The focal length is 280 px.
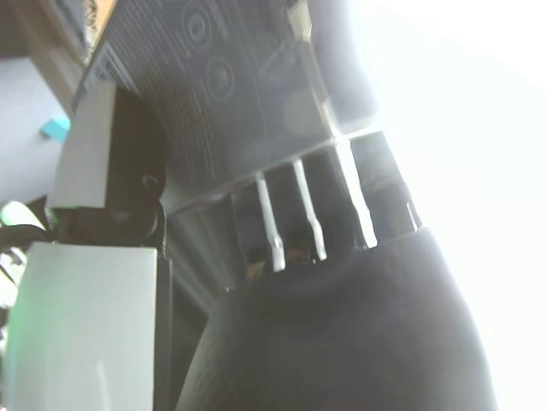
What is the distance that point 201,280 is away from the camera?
2.827 feet

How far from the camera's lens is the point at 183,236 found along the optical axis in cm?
86.1

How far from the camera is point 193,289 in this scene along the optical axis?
86.5 centimetres

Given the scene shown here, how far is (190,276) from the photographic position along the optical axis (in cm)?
86.4

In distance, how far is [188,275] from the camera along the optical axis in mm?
864
